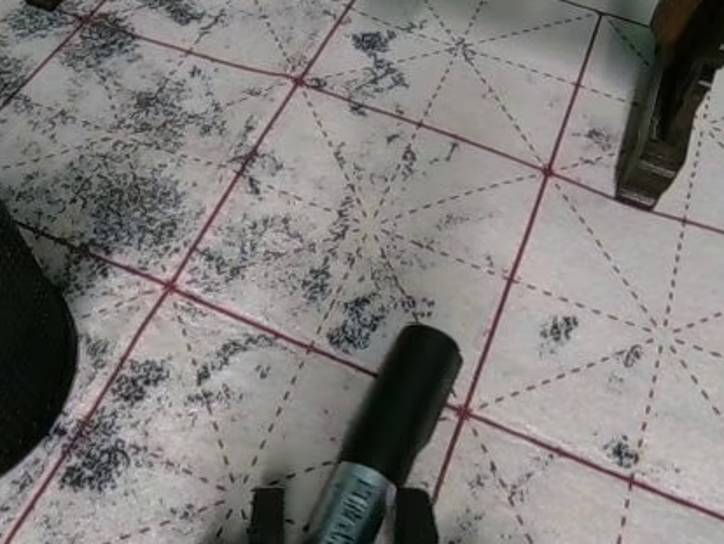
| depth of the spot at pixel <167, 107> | 10.1 inches |
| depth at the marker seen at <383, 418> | 6.7 inches |
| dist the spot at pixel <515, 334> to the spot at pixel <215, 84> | 5.8 inches |
